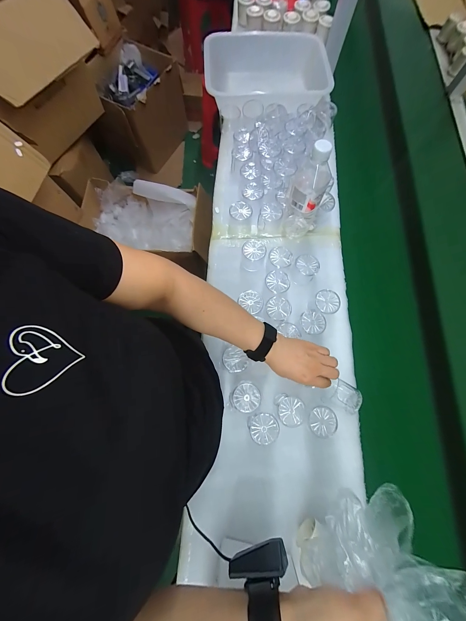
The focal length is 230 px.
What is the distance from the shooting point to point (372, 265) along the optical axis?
26.75 inches

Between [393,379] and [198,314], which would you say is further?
[393,379]

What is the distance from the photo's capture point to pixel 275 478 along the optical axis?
46.6cm

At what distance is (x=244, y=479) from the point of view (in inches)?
18.34

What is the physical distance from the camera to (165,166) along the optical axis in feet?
5.43

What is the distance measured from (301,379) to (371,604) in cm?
24.4

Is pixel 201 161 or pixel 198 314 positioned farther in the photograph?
pixel 201 161

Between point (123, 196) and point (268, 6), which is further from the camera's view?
point (123, 196)

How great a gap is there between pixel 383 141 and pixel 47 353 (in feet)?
4.18

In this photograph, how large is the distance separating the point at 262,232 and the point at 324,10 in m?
0.88

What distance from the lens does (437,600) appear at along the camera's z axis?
0.27 m

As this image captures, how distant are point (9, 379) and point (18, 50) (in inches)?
46.26

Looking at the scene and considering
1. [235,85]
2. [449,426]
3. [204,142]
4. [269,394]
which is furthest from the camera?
[204,142]

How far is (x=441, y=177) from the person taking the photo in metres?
0.86

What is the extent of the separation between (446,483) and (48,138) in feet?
6.22

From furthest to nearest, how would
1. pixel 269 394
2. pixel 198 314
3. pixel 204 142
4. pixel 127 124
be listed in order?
pixel 204 142 > pixel 127 124 > pixel 269 394 > pixel 198 314

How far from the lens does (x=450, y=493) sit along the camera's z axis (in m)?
0.50

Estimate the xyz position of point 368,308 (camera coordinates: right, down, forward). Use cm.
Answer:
(43.5, -0.8, 72.0)

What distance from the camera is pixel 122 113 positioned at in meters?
1.23

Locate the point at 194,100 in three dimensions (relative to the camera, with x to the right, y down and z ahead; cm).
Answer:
(-26.3, -149.1, 160.6)

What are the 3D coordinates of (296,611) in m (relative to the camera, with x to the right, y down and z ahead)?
(0.068, 0.317, 0.253)

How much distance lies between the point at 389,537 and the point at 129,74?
2268 mm

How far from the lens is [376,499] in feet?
1.19
